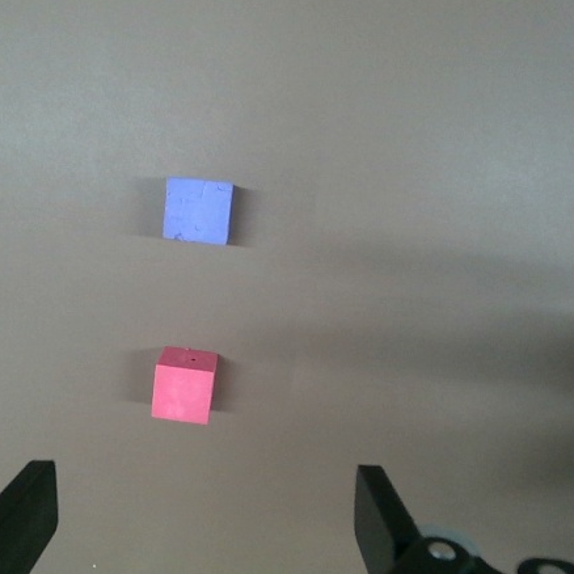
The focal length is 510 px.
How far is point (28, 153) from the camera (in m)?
0.53
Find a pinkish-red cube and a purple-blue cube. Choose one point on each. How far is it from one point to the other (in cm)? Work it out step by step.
Pinkish-red cube: at (184, 387), depth ≈ 52.3 cm
Purple-blue cube: at (201, 211), depth ≈ 48.2 cm
Offset across the image ≈ 17.4 cm
Depth offset = 52.3 - 48.2 = 4.1 cm
Straight-line distance = √(offset across the image² + depth offset²) = √(17.4² + 4.1²) = 17.9 cm
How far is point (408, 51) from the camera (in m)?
0.50
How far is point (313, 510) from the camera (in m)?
0.62
